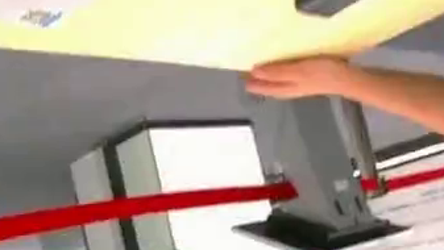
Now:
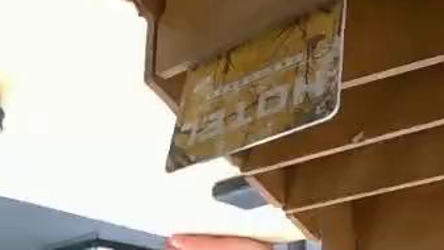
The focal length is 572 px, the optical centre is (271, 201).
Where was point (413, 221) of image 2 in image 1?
out of view
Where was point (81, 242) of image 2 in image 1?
[133, 126]
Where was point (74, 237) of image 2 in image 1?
[124, 125]
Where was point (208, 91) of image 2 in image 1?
out of view
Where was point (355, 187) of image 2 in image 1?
out of view
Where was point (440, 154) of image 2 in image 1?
out of view
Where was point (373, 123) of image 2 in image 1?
out of view
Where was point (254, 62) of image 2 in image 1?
out of view
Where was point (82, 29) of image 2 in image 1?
out of view
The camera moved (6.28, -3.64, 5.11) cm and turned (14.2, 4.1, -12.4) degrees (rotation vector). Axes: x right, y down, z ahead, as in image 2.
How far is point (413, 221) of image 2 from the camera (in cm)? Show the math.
Match in image 1: out of view, so can't triangulate
Depth by eye: about 24.8 cm
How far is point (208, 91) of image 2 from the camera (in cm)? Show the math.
Match in image 1: out of view, so can't triangulate
Depth by eye: about 16.2 cm
